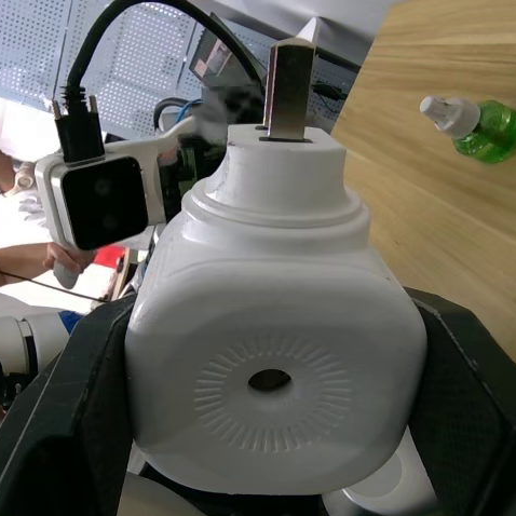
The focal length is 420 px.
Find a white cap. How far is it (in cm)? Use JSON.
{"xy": [456, 116], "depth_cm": 33.5}
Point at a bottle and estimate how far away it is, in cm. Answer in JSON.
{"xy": [487, 130], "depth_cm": 33.9}
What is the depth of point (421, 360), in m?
0.076
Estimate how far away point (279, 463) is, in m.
0.087
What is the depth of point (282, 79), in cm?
7.7
